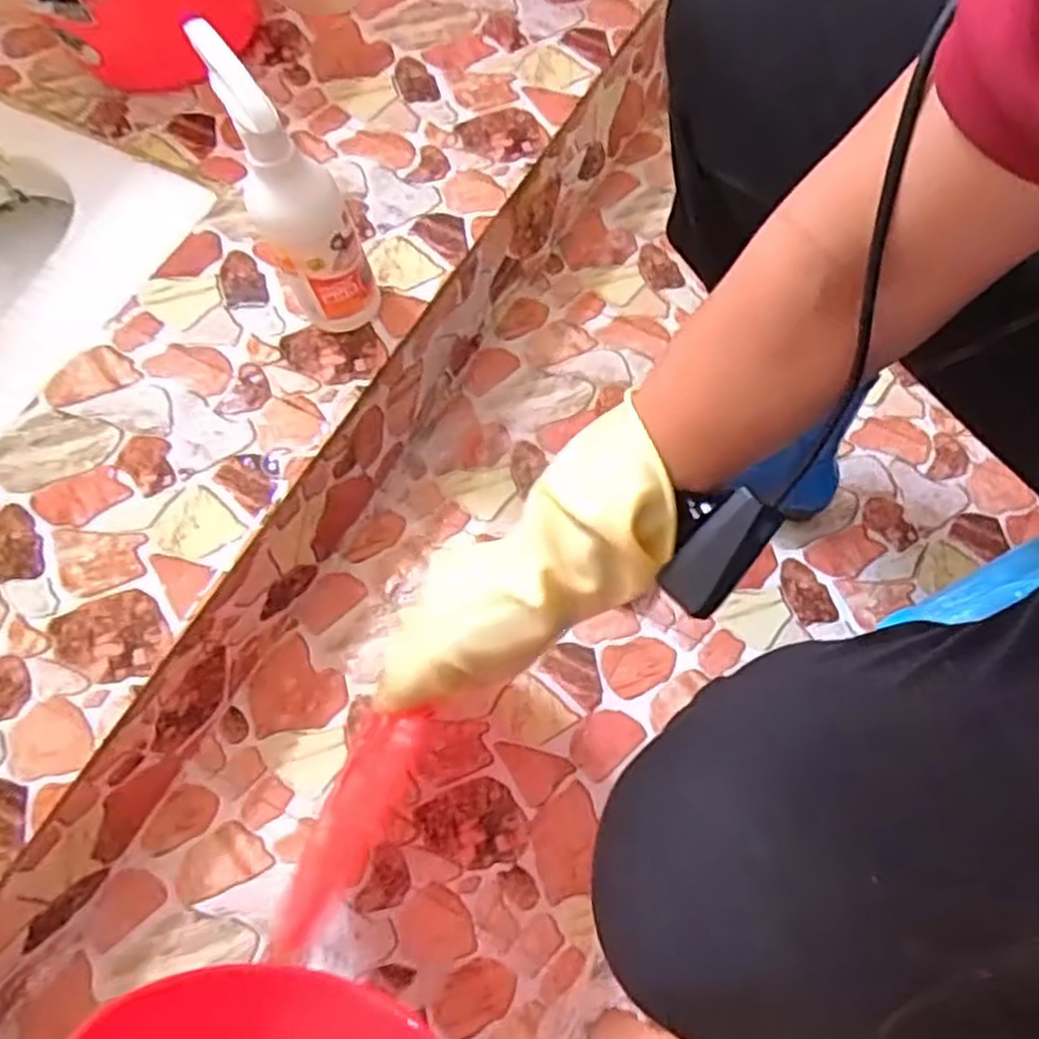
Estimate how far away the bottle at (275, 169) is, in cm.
62.5
